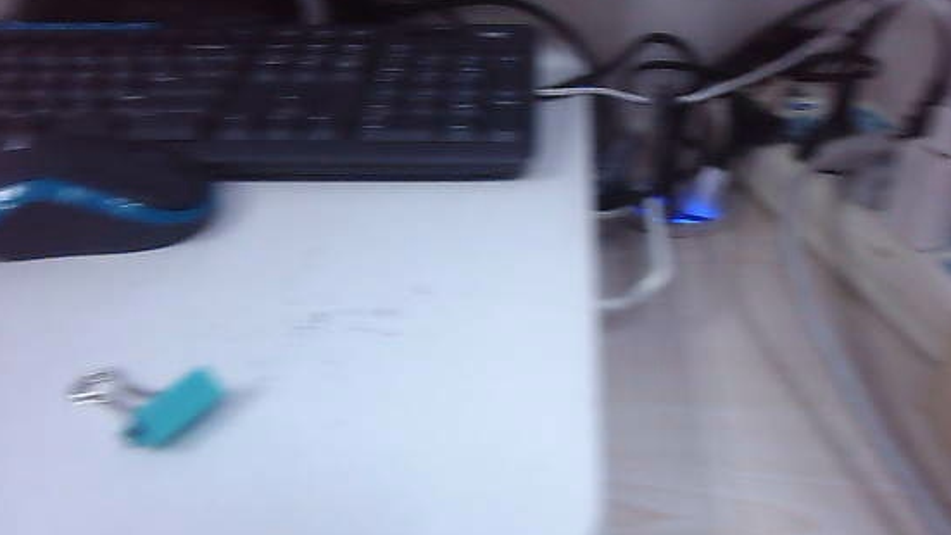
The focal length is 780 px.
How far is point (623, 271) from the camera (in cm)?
40.7
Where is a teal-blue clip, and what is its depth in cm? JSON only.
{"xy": [166, 413], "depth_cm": 22.0}
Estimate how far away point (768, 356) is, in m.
0.35
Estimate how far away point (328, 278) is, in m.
0.29
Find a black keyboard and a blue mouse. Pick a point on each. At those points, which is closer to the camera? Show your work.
Black keyboard: pixel (259, 102), depth ≈ 37.3 cm
Blue mouse: pixel (49, 197), depth ≈ 29.0 cm
Depths: 29.0 < 37.3
Closer to the camera: blue mouse
